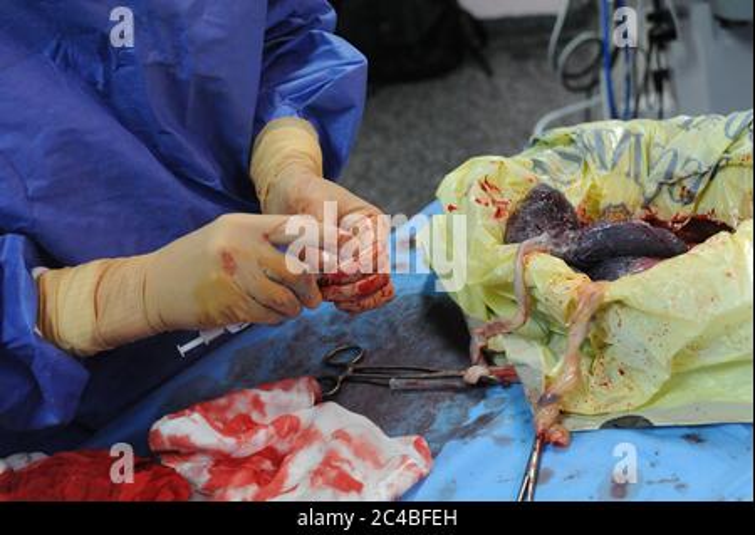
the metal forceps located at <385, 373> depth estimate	43.4 inches
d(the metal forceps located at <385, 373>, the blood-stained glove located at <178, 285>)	8.3 inches
